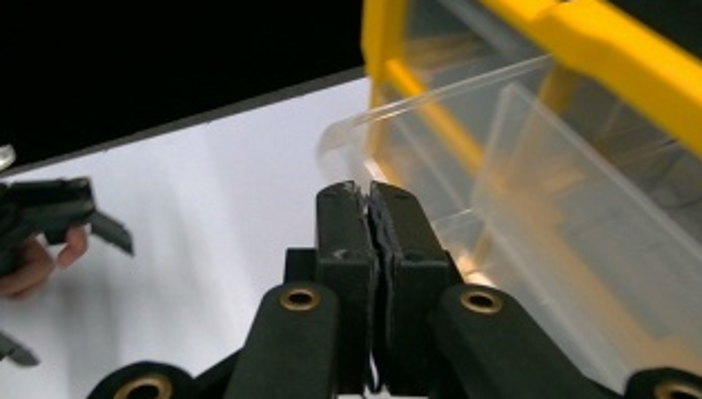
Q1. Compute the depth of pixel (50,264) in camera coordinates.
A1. roughly 37.8 centimeters

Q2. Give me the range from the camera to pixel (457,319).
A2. roughly 6.8 centimeters

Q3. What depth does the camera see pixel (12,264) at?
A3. roughly 35.9 centimeters

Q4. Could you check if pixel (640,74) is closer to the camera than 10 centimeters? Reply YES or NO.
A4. NO

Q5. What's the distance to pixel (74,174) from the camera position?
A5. roughly 52.4 centimeters

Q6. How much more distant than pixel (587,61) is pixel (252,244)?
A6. roughly 30.9 centimeters

